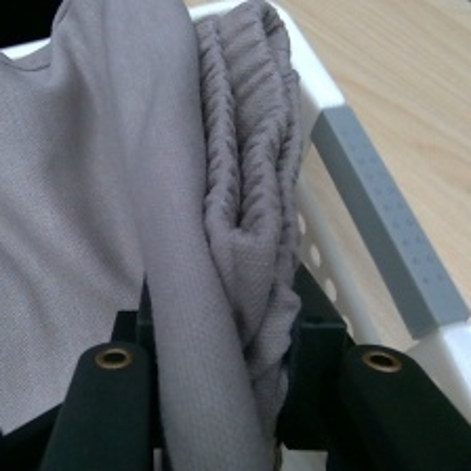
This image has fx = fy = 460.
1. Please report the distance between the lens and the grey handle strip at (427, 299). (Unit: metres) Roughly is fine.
0.12 metres or so.
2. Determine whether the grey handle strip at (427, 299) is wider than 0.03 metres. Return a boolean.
False
